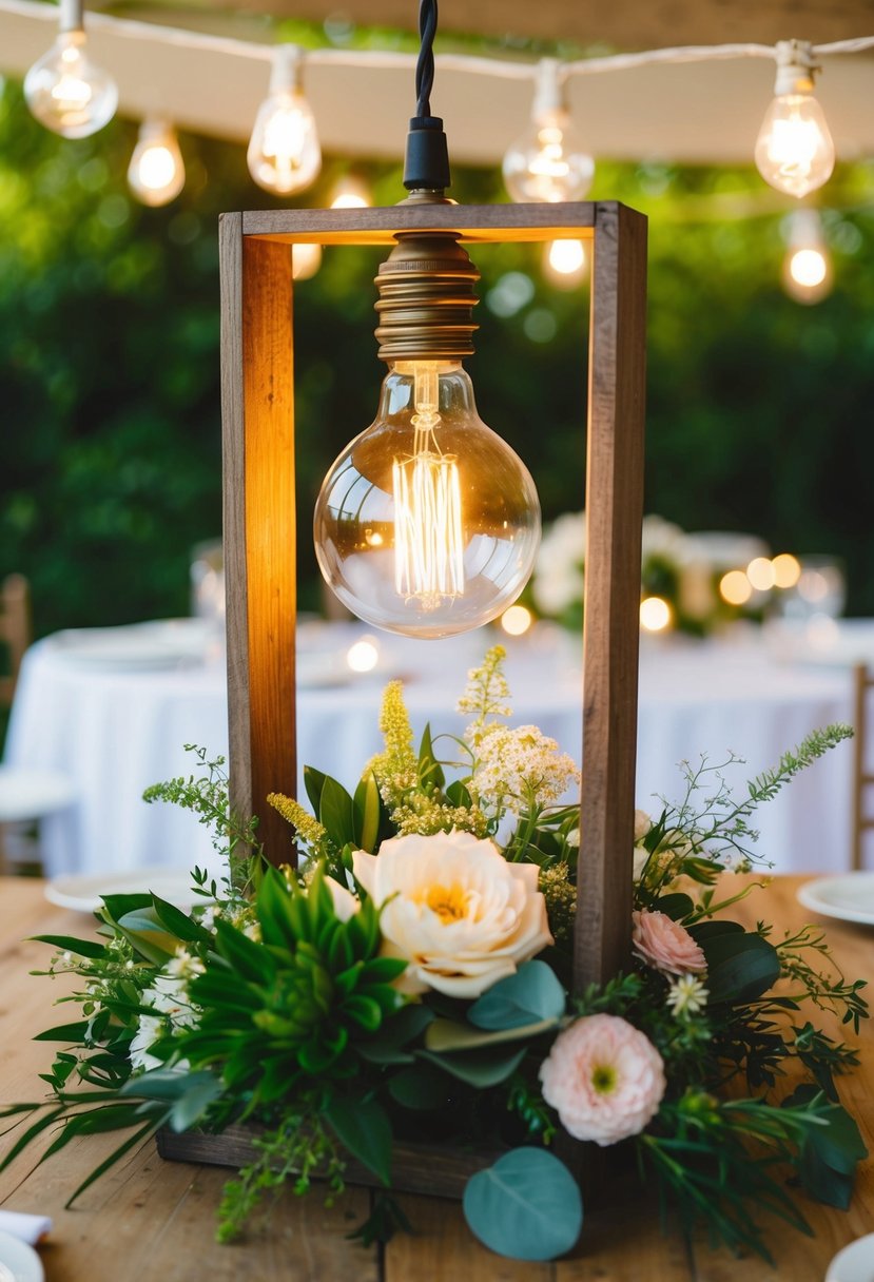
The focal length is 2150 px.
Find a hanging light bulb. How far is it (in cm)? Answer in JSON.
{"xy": [426, 440], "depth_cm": 122.1}
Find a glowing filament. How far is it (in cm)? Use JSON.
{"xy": [428, 506], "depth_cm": 121.5}
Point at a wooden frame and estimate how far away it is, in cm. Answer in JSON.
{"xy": [272, 516], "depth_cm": 131.0}
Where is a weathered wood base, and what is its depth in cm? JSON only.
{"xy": [405, 1159], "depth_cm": 120.2}
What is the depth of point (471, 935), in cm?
116.9
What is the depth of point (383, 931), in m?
1.181
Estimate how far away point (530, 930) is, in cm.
118.4
